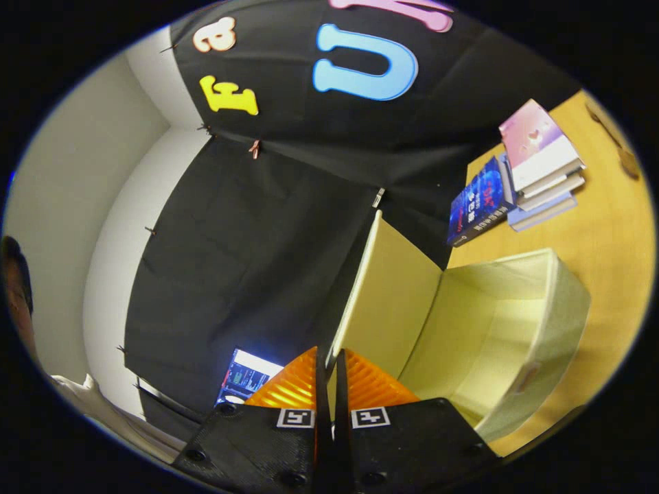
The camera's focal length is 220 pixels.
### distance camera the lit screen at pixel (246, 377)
Approximately 78.0 centimetres.

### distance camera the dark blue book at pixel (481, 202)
Approximately 43.5 centimetres.

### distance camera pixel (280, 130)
Approximately 89.0 centimetres.

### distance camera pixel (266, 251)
Approximately 103.1 centimetres.

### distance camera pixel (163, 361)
Approximately 96.9 centimetres.

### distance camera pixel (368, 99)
Approximately 56.9 centimetres.

